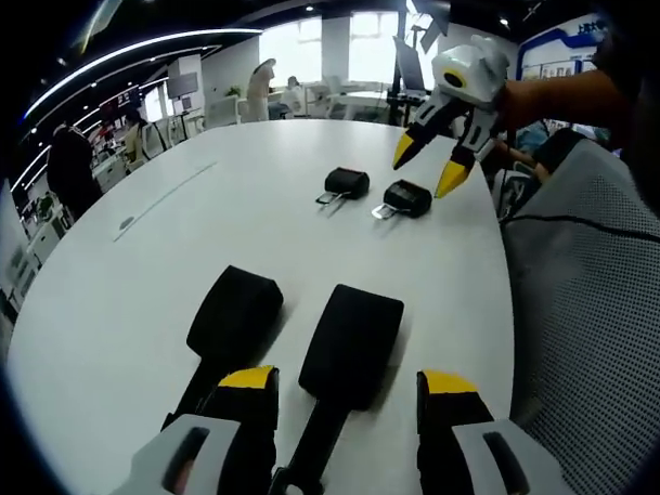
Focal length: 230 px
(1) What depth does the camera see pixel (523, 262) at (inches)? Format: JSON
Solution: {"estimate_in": 7.5}
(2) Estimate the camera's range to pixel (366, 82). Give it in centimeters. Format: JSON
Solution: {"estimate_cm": 320.1}
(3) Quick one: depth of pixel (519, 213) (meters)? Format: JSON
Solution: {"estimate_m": 0.225}
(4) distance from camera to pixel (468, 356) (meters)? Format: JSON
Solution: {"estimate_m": 0.134}
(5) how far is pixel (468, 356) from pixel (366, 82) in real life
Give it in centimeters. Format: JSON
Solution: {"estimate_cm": 427.8}
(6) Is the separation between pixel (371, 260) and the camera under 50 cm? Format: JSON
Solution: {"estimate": true}
